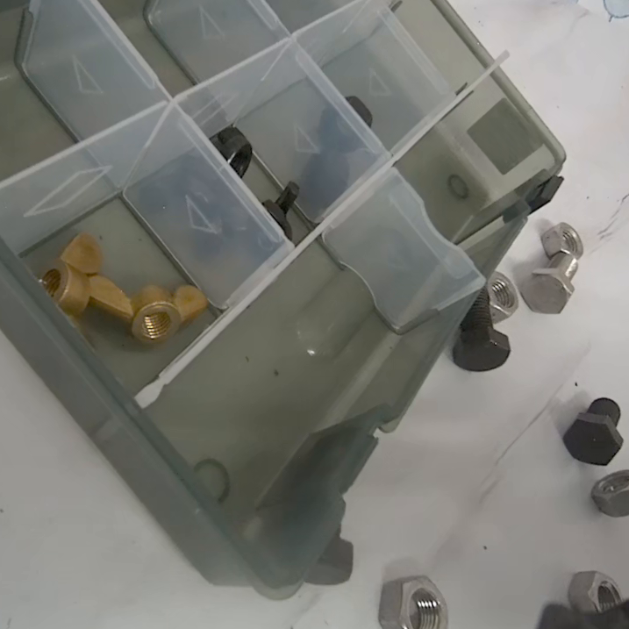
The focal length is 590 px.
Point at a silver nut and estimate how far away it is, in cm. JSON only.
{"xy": [409, 603], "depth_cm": 22.4}
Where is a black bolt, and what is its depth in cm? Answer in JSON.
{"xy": [485, 345], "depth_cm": 29.1}
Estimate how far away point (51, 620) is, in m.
0.176
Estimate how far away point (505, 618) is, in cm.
25.9
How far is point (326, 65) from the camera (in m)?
0.318
